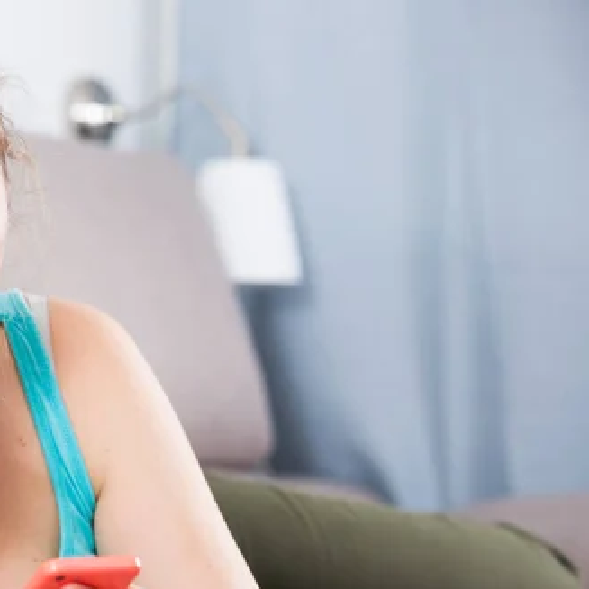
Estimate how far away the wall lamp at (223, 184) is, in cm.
306.4
